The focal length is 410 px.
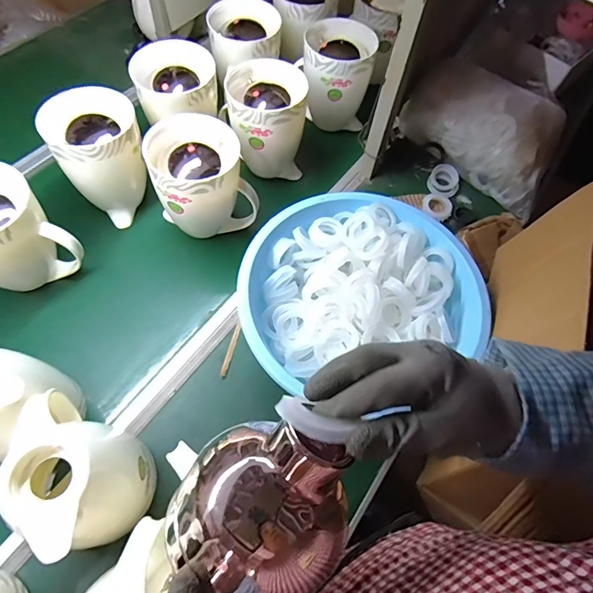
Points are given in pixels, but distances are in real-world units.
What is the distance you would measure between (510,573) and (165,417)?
49.7 centimetres

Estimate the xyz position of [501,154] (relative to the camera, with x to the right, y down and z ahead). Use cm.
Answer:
(42.0, -29.2, 84.6)

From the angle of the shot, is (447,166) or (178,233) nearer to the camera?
(178,233)

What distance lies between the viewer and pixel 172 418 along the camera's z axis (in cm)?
63.1

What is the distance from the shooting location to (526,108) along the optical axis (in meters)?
0.849

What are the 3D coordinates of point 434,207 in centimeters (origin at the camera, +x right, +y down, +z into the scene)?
(30.2, -19.5, 90.1)

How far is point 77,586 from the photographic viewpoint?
53.4 cm

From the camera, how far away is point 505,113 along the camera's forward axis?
0.839m

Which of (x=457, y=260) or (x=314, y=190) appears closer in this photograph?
(x=457, y=260)

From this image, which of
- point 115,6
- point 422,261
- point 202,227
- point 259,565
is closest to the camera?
point 259,565

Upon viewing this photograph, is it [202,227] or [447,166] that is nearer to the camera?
[202,227]

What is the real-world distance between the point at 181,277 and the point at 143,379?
21.2 centimetres

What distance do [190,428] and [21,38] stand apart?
1.650 m

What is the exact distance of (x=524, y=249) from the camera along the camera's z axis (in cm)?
69.7

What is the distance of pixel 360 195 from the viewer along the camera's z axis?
0.706 metres

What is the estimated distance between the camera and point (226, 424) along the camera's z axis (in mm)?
643

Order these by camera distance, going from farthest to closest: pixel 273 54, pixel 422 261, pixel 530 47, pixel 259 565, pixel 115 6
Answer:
pixel 115 6 > pixel 530 47 > pixel 273 54 > pixel 422 261 > pixel 259 565

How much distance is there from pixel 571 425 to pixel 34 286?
2.538 ft

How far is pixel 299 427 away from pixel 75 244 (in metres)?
0.582

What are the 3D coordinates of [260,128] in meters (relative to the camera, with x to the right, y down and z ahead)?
(-0.064, -0.304, 0.746)

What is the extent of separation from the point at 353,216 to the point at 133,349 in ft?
1.464

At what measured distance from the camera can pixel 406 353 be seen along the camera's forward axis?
0.920 feet

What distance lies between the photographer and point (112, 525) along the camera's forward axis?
50.2 cm
